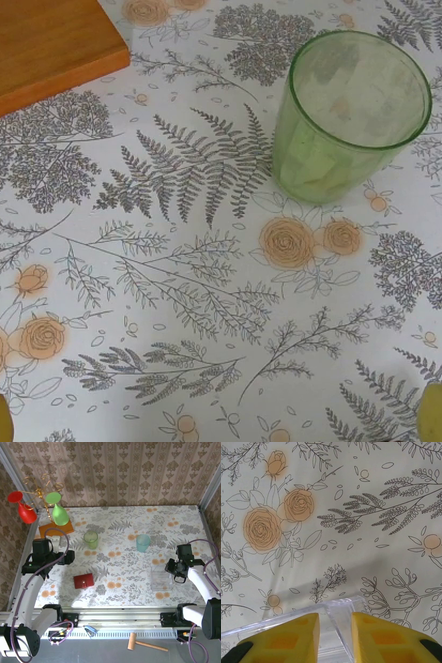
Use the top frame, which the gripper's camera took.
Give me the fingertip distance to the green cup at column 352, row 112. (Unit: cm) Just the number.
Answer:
24.5
